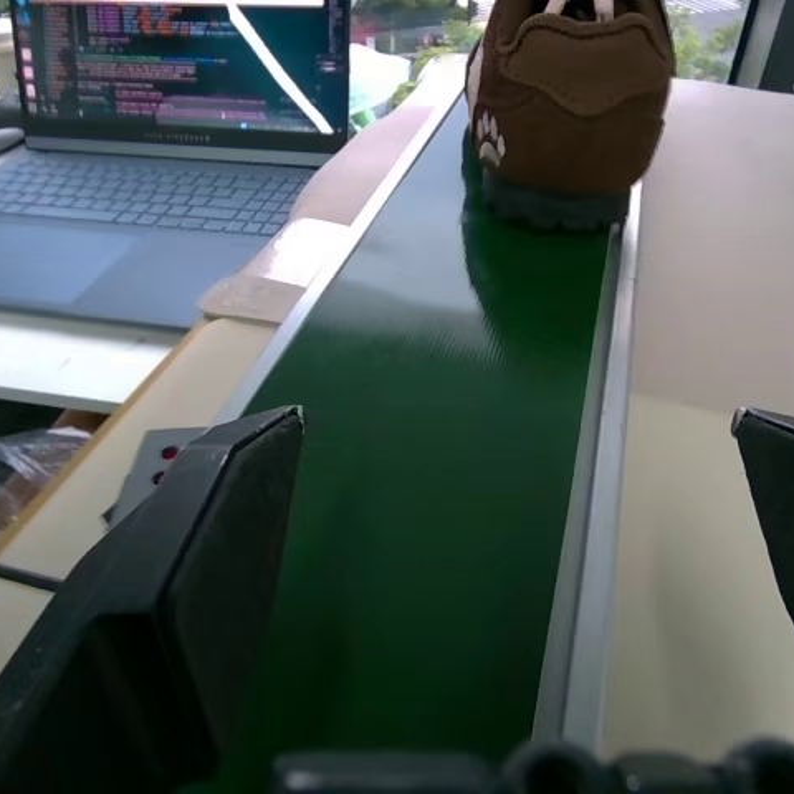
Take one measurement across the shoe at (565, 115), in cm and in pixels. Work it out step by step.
Actual size ≈ 6.2 cm
Endpoints: (468, 115), (662, 115)
Size in pixels = 662 − 468 = 194 px
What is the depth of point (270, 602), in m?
0.088
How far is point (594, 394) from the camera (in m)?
0.158
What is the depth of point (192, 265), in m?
0.437
